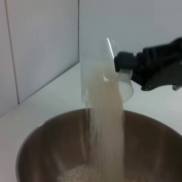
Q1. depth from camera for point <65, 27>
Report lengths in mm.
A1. 743

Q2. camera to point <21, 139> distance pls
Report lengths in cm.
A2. 44.6

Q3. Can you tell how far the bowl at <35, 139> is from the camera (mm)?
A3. 324

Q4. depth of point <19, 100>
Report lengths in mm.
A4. 570

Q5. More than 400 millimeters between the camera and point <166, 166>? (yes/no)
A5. no

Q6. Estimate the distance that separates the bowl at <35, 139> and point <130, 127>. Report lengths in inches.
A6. 6.2

